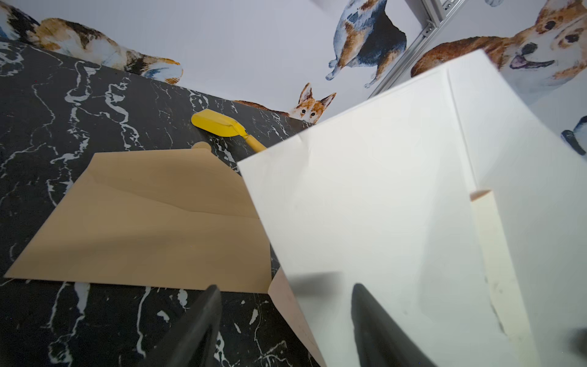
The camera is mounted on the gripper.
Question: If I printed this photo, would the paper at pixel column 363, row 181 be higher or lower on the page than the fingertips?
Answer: In the photo, the paper at pixel column 363, row 181 appears higher than the fingertips.

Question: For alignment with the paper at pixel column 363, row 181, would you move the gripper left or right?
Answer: Right, I think.

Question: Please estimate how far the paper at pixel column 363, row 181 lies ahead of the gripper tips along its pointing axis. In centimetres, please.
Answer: 2.4 centimetres along the approach axis.

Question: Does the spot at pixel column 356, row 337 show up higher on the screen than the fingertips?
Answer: No.

